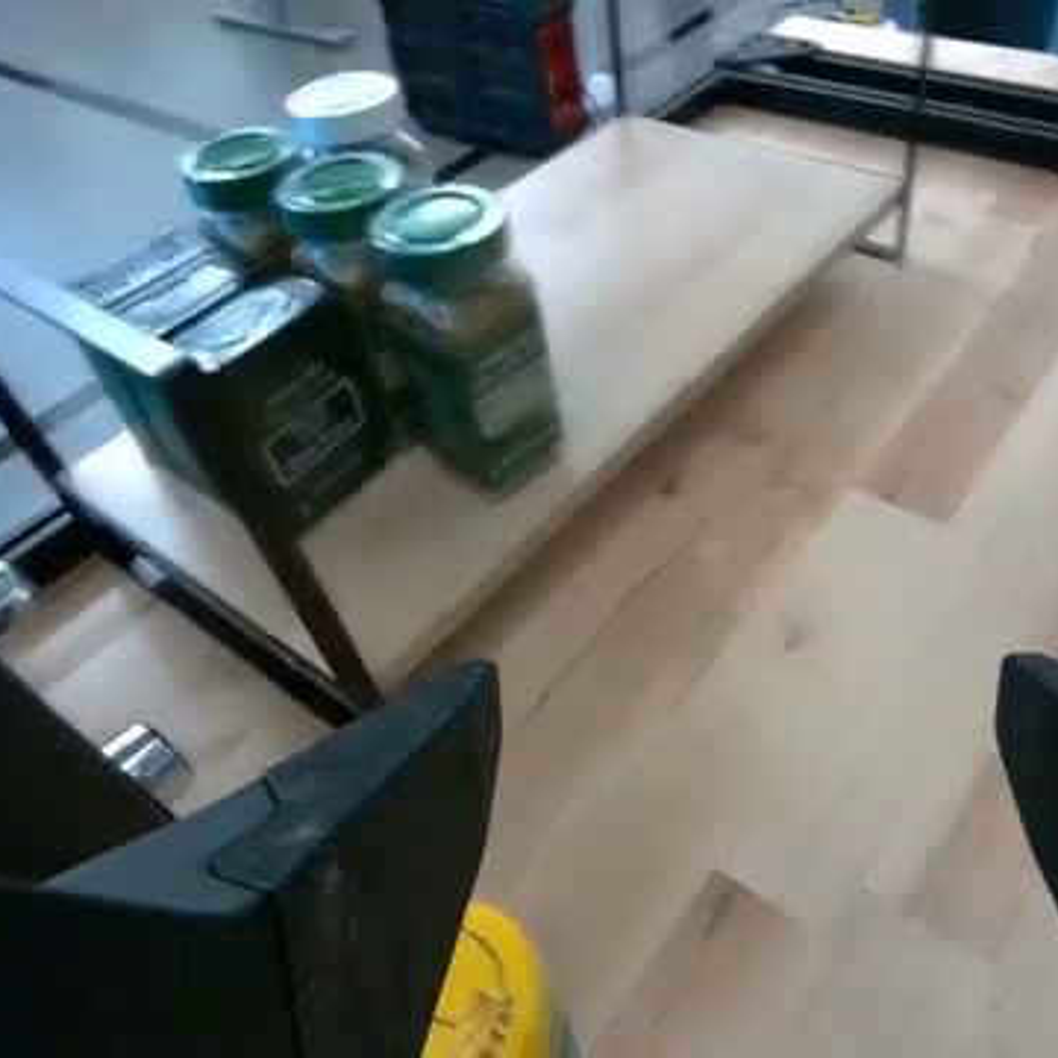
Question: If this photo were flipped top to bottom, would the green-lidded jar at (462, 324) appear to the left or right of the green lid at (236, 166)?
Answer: right

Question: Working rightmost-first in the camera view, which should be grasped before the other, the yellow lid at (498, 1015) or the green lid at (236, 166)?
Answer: the yellow lid

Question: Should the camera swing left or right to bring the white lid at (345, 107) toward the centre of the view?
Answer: left

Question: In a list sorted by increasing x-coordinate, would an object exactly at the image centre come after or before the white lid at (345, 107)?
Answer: after

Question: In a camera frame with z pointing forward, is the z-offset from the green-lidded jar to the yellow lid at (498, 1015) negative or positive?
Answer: negative

